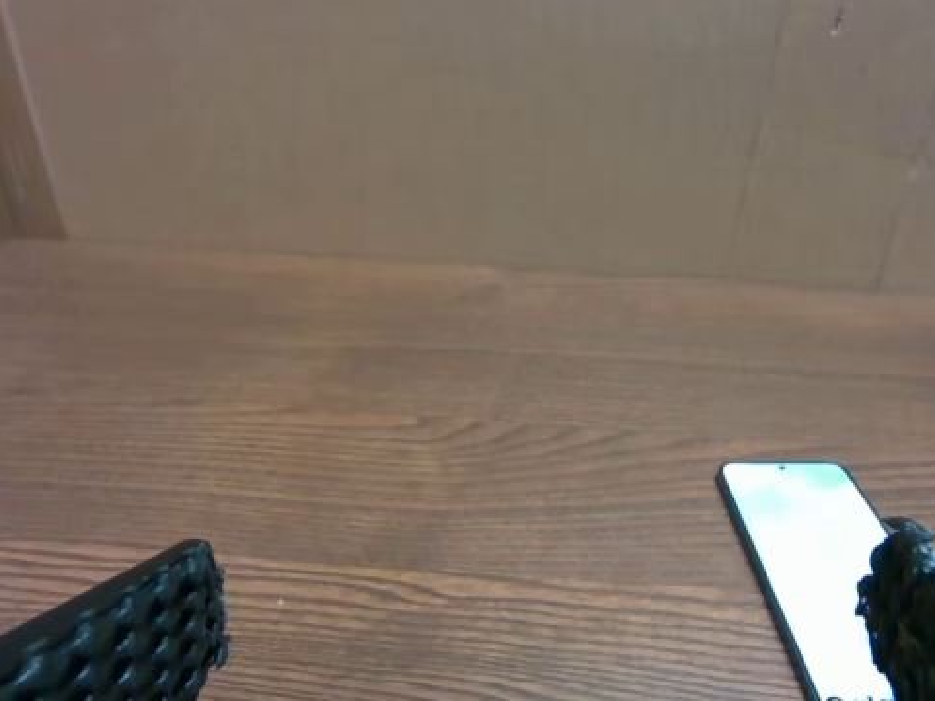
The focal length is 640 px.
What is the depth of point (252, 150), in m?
0.587
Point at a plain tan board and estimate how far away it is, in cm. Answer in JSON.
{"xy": [519, 133], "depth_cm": 56.8}
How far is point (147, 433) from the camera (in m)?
0.381
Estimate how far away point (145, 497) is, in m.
0.334
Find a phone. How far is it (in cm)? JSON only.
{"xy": [809, 524], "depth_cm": 32.5}
